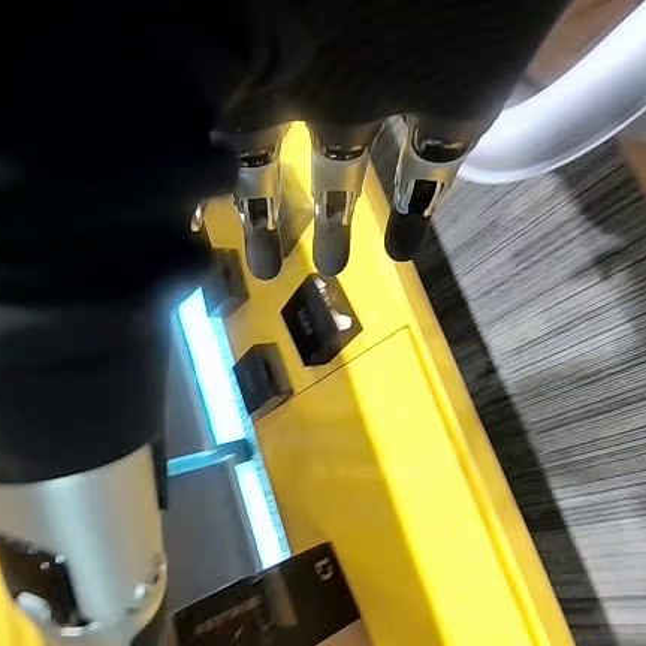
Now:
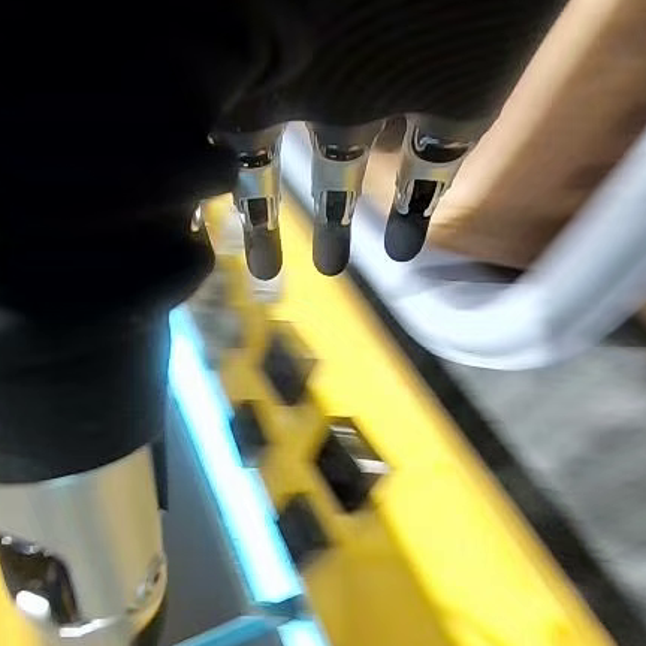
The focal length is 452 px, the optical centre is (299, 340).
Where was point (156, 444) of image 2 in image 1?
on the gripper
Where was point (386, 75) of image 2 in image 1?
on the gripper
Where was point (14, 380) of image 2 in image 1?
on the gripper
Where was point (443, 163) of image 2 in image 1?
on the gripper
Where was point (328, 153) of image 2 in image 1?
on the gripper
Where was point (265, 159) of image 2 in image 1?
on the gripper
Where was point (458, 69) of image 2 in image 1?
on the gripper
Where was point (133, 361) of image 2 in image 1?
on the gripper
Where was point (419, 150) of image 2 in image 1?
on the gripper
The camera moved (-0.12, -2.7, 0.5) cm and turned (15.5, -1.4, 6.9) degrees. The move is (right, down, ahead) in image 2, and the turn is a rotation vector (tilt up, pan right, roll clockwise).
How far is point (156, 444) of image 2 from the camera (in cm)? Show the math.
In image 1: it moves with the camera, so can't triangulate
Depth ~ 8.6 cm
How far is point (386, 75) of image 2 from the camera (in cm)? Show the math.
In image 1: it moves with the camera, so can't triangulate
Depth ~ 6.5 cm
